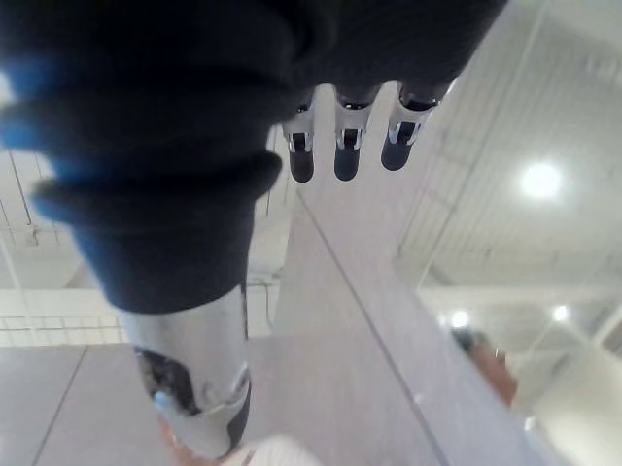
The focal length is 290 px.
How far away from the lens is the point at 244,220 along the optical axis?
66mm

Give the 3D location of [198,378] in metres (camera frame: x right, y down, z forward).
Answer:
(-0.028, 0.036, 0.079)

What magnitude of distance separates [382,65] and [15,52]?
0.064 metres

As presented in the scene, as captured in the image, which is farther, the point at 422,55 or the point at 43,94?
the point at 422,55

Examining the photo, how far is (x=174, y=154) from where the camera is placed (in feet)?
0.157

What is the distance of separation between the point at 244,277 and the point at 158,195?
0.036 metres

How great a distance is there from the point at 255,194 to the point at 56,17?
1.49 inches

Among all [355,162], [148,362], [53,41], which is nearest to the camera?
[53,41]

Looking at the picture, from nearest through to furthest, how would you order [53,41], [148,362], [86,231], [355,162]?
[53,41] < [86,231] < [148,362] < [355,162]

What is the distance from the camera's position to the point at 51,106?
41 millimetres

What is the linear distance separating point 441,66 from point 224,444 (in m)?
0.150

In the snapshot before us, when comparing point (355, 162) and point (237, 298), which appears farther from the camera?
point (355, 162)

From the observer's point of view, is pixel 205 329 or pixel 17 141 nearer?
pixel 17 141

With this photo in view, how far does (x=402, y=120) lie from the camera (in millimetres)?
153

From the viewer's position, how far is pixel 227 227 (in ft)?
0.207

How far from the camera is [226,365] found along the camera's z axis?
0.274ft

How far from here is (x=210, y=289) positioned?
0.069m

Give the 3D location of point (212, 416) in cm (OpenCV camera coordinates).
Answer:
(-2.8, 5.4, 9.1)

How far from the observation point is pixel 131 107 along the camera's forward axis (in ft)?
0.134

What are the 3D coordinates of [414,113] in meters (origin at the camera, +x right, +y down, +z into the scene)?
(0.054, -0.064, 0.140)

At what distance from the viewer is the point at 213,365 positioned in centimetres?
8.0

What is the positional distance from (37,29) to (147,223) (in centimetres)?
3.0
